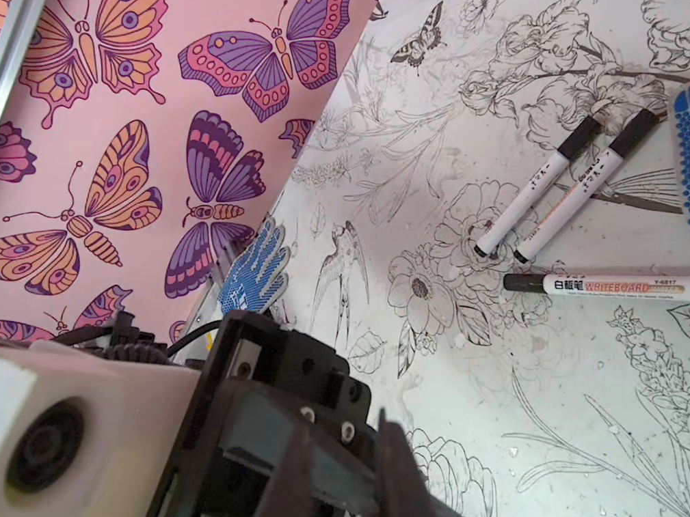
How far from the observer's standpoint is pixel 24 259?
68.6cm

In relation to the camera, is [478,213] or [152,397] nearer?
[152,397]

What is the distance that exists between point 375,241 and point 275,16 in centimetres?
36.7

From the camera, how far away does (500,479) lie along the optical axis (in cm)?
37.1

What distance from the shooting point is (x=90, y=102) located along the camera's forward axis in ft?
1.994

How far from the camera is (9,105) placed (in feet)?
1.874

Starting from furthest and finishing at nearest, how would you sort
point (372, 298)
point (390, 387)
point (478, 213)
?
point (372, 298)
point (390, 387)
point (478, 213)

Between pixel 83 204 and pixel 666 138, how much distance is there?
712 millimetres

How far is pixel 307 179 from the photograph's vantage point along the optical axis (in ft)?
2.193

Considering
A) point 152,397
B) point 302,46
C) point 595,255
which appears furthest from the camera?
point 302,46

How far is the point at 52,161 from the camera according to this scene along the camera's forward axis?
0.629 meters

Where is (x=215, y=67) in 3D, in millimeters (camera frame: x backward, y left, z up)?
(-652, 191, 266)

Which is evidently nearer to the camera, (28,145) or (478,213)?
(478,213)

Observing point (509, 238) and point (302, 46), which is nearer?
point (509, 238)

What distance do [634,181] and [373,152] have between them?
29.9cm

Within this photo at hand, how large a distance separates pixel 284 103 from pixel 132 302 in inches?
16.12

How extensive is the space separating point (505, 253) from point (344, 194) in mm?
248

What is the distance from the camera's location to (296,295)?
62.6 cm

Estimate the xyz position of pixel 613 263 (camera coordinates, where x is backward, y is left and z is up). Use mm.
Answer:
(-332, -189, -2)

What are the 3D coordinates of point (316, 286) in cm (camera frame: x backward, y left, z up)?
(-59.6, 3.7, -2.9)

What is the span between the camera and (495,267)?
1.325ft

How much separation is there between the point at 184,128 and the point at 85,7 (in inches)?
7.61

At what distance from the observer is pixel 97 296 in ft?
2.517
